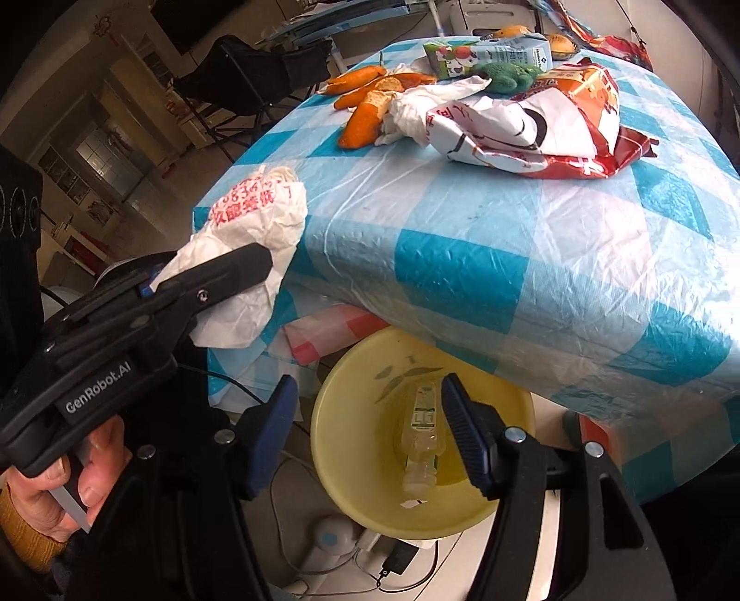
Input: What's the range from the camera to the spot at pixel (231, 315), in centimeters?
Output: 11.5 cm.
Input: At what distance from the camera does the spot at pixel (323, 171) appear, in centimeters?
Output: 16.8 cm.
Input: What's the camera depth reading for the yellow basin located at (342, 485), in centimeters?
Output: 24.9 cm.
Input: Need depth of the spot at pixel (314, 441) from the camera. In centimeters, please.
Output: 25.9 cm.
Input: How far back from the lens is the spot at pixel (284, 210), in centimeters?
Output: 11.8 cm.
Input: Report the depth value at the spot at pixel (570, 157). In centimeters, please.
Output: 9.0 cm.
